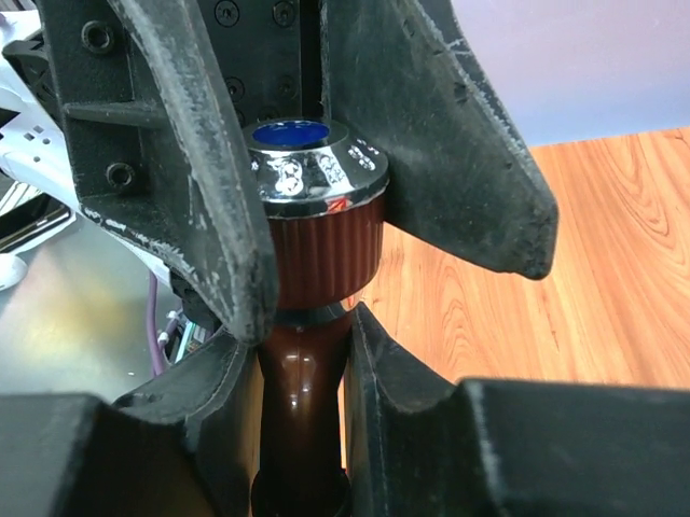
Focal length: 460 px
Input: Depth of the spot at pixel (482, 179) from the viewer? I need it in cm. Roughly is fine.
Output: 8
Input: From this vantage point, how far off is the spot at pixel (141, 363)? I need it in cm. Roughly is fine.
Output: 50
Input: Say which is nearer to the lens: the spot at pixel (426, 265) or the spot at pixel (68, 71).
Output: spot at pixel (68, 71)
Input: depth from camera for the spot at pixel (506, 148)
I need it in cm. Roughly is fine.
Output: 7
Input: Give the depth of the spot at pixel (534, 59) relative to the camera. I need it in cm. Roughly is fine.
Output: 56
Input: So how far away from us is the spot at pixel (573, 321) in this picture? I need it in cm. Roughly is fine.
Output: 44
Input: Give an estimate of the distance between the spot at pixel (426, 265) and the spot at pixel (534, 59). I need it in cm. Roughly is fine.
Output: 28
